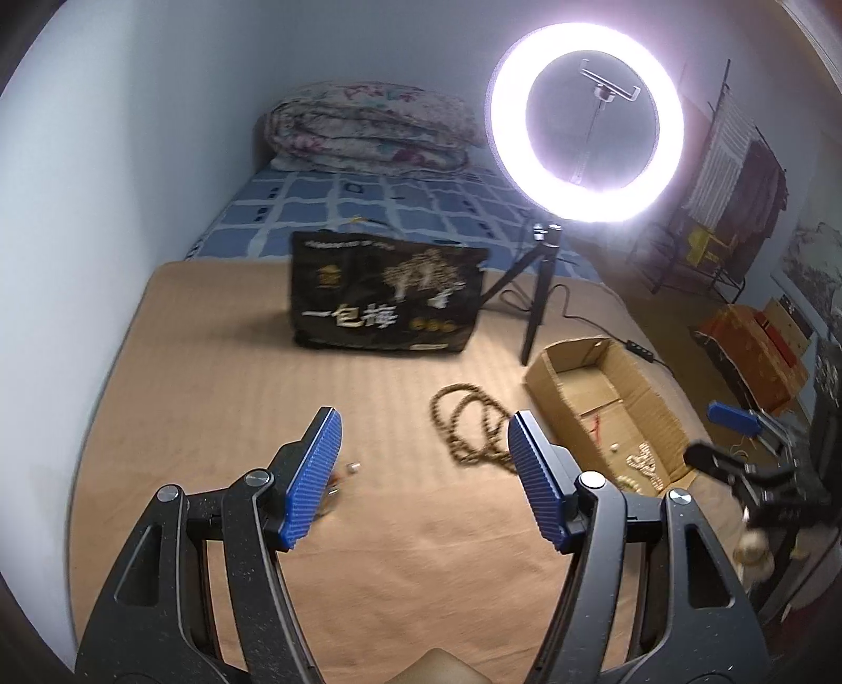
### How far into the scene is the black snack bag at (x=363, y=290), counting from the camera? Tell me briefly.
About 15in from the camera.

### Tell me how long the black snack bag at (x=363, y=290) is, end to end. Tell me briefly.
I'd say 9in.

